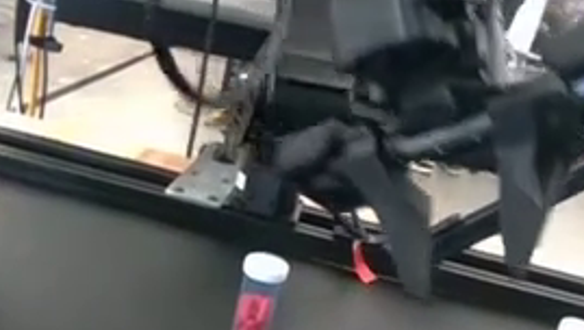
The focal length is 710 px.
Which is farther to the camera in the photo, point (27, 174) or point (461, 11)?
point (27, 174)

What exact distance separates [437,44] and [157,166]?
39.1cm

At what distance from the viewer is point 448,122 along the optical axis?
0.349 m

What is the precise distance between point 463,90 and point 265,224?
28.3cm

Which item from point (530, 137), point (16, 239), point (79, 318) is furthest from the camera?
point (16, 239)

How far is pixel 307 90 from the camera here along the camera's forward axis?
553 mm

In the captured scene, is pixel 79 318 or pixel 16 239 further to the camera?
pixel 16 239

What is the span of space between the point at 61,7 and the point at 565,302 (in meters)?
0.697

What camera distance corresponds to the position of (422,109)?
0.352m

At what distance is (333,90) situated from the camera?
552mm

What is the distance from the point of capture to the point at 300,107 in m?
0.556

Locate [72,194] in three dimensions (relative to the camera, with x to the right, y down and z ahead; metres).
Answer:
(-0.188, 0.025, 0.596)

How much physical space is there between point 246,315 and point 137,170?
26.4 centimetres

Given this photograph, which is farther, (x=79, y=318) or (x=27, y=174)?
(x=27, y=174)

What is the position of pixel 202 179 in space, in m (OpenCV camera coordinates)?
(-0.082, 0.014, 0.645)

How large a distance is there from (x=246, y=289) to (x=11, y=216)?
0.225 m

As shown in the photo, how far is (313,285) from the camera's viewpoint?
54.1 cm

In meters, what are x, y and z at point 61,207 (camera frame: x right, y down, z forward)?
(-0.187, 0.035, 0.566)

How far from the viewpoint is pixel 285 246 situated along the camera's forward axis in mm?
588

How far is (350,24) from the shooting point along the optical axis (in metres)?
0.326

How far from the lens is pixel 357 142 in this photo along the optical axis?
1.198 feet

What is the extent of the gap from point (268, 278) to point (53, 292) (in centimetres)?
14.6

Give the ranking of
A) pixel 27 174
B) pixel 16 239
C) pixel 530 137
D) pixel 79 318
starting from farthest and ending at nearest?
pixel 27 174 → pixel 16 239 → pixel 79 318 → pixel 530 137
